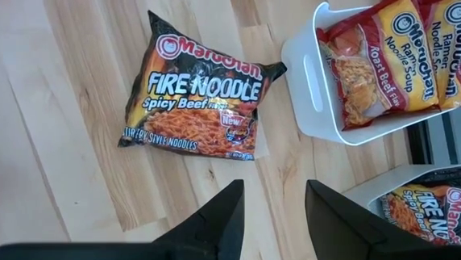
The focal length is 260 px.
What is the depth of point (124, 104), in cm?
25.8
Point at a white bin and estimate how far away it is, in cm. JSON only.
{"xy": [313, 91], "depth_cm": 26.9}
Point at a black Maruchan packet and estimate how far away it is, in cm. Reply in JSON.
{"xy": [426, 207], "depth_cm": 32.3}
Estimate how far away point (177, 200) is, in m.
0.280
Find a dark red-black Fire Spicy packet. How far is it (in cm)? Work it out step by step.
Location: (201, 89)
Edge pixels: (136, 79), (256, 107)
Span in pixels = √((256 - 136)² + (107 - 79)²) = 123 px
Real span ≈ 11.4 cm
Distance from the camera = focal length × real span / span in pixels = 260 × 11.4 / 123 = 24.1 cm
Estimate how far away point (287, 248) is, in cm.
32.9
